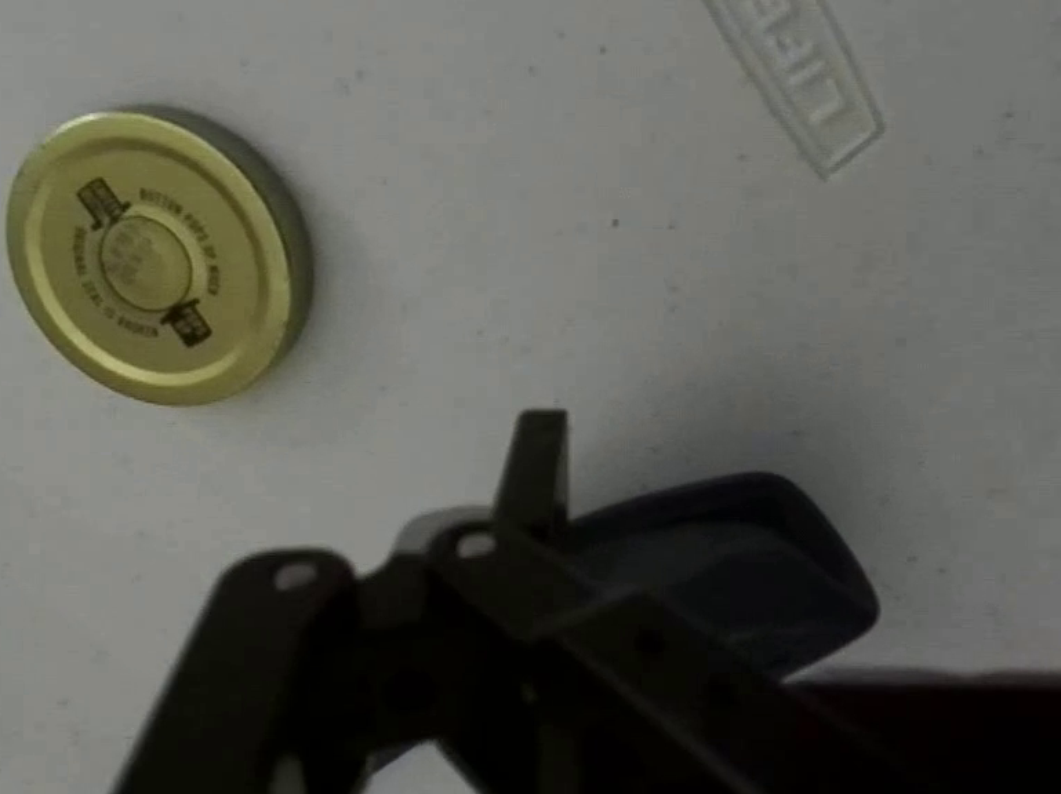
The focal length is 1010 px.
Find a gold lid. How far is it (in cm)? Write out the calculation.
Location: (157, 243)
Opposite edges: (44, 139), (271, 366)
Size in the image = √((271 − 44)² + (366 − 139)²) = 321 px
Real size ≈ 6.8 cm
Distance = focal length × real size ÷ size in the image = 1010 × 6.8 ÷ 321 = 21.4 cm
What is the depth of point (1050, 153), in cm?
20.2
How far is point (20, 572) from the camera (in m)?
0.268
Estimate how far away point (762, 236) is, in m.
0.214
